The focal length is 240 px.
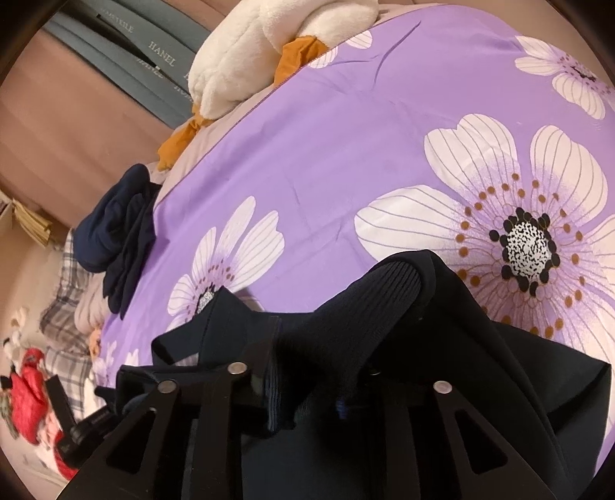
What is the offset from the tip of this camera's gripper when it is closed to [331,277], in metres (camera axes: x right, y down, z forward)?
(0.017, -0.027, 0.040)

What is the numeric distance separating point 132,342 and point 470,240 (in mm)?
550

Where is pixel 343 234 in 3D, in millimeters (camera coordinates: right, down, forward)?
(28, -23, 179)

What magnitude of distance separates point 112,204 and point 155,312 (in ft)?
0.915

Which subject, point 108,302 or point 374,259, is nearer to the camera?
point 374,259

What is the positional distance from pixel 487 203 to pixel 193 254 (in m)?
0.358

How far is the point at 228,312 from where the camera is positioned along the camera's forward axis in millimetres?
192

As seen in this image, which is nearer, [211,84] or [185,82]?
[211,84]

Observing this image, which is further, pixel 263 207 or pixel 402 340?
pixel 263 207

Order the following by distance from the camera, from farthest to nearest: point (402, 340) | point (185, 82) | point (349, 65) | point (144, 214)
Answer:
point (185, 82), point (144, 214), point (349, 65), point (402, 340)

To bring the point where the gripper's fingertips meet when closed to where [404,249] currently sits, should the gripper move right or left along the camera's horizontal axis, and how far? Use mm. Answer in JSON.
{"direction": "right", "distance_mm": 61}

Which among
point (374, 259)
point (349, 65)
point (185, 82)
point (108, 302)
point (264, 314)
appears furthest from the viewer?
point (185, 82)

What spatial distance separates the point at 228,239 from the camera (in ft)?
0.913

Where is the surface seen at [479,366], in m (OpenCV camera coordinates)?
(0.077, 0.046, 0.077)

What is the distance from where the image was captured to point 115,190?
399 millimetres

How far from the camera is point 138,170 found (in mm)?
445

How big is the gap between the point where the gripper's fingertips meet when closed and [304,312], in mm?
40

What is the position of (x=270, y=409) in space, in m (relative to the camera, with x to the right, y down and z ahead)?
(-0.012, 0.048, 0.066)

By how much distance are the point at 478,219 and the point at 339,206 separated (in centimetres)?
11.3

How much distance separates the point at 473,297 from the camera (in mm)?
102

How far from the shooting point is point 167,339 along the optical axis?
238 millimetres

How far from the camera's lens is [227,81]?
355 millimetres

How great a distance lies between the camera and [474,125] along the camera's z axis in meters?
0.137

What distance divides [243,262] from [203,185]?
21.0 centimetres

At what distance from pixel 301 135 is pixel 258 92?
221 millimetres

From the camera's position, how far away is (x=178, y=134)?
0.588 meters

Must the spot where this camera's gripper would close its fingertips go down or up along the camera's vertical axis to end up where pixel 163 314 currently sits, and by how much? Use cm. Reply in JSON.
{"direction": "down", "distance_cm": 4.3}
